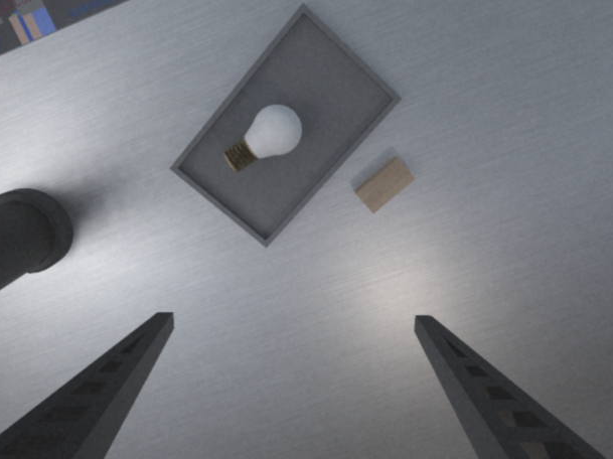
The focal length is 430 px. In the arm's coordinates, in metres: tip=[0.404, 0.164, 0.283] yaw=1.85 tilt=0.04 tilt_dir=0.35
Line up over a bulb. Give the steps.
Bulb: at (266, 137)
Spot straight below the gripper: (295, 159)
Gap right in the image ≈ -0.028 m
Gap up in the image ≈ 0.026 m
Image right, in the arm's axes = (cos(yaw), sin(yaw)) = (cos(1.85), sin(1.85)) = (-0.276, 0.961)
Image up, in the arm's axes = (-sin(yaw), cos(yaw)) = (-0.961, -0.276)
Move = gap right * image right + gap up * image up = -0.028 * (-0.276, 0.961) + 0.026 * (-0.961, -0.276) = (-0.017, -0.034) m
Goal = tip + move = (0.404, 0.164) + (-0.017, -0.034) = (0.387, 0.130) m
Length of the move = sqrt((-0.017)^2 + (-0.034)^2) = 0.038 m
Lined up to begin with (within 0.02 m)? 0.038 >= 0.02, so no
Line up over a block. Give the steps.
Block: at (385, 184)
Spot straight below the gripper: (295, 159)
Gap right in the image ≈ 0.090 m
Gap up in the image ≈ -0.023 m
Image right, in the arm's axes = (cos(yaw), sin(yaw)) = (cos(1.85), sin(1.85)) = (-0.276, 0.961)
Image up, in the arm's axes = (-sin(yaw), cos(yaw)) = (-0.961, -0.276)
Move = gap right * image right + gap up * image up = 0.090 * (-0.276, 0.961) + (-0.023) * (-0.961, -0.276) = (-0.003, 0.093) m
Goal = tip + move = (0.404, 0.164) + (-0.003, 0.093) = (0.401, 0.257) m
Length of the move = sqrt((-0.003)^2 + 0.093^2) = 0.093 m
Lined up to begin with (within 0.02 m)? 0.093 >= 0.02, so no
